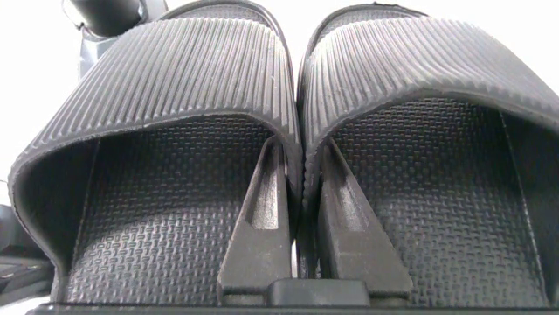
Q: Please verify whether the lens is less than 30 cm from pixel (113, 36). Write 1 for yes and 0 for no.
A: 0
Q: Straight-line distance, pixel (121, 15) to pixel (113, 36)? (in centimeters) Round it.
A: 3 cm.
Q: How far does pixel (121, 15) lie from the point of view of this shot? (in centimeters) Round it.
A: 39 cm.
